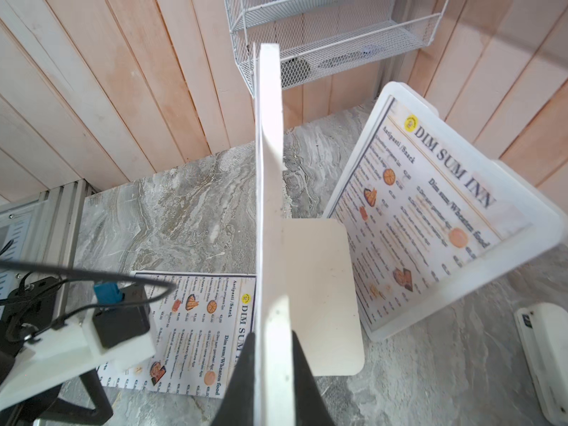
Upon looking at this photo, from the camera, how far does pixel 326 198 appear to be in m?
0.42

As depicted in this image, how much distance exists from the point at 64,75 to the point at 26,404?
0.43m

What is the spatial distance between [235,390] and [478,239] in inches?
7.30

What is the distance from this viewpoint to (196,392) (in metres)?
0.28

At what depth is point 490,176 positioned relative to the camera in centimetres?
16.1

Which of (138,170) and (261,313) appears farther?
(138,170)

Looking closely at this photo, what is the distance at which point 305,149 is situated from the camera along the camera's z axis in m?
0.49

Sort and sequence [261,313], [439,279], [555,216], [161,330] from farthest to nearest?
1. [161,330]
2. [439,279]
3. [555,216]
4. [261,313]

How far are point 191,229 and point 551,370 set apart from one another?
0.47 metres

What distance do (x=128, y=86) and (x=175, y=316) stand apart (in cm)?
37.5

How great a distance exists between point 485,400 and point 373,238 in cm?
19.2

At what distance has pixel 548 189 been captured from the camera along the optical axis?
384 millimetres

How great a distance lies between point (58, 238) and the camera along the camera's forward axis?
0.41 meters

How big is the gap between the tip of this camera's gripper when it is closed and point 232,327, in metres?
0.25

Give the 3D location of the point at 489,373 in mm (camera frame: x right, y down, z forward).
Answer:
(223, 164, 274)

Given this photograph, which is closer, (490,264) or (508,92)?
(490,264)

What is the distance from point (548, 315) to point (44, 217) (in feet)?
2.52

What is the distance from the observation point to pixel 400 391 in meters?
0.27

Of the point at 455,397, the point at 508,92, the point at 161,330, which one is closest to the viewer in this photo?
the point at 455,397

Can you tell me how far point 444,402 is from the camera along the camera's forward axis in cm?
26.3

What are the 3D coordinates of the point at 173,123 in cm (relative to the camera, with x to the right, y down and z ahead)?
(-23.1, -17.4, 48.1)

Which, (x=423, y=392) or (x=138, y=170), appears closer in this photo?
(x=423, y=392)

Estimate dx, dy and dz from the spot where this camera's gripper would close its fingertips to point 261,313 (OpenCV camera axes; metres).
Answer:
(-0.002, -0.023, -0.028)

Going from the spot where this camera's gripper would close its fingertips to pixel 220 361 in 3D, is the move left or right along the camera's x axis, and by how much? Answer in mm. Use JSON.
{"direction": "left", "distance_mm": 76}

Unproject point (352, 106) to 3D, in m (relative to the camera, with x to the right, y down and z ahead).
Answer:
(0.167, -0.246, 0.593)

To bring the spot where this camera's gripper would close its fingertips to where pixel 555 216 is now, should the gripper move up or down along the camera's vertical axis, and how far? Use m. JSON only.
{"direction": "up", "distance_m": 0.048}

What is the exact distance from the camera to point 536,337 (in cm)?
27.0
